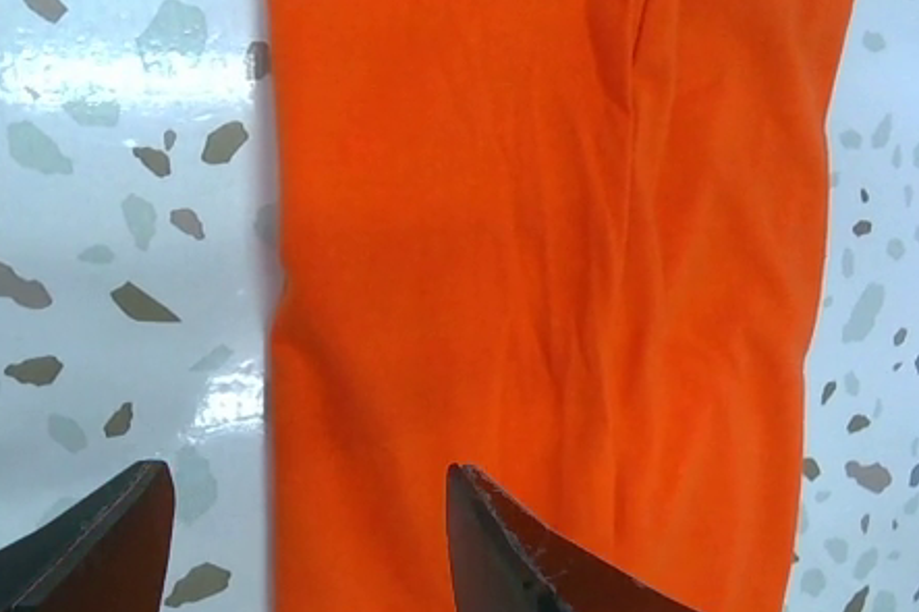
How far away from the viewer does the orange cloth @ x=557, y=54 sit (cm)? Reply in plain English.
The distance between the lens and the orange cloth @ x=557, y=54 is 23.6 centimetres.
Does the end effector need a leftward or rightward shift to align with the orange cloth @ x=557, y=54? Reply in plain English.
With the gripper as reference, the orange cloth @ x=557, y=54 sits to the right.
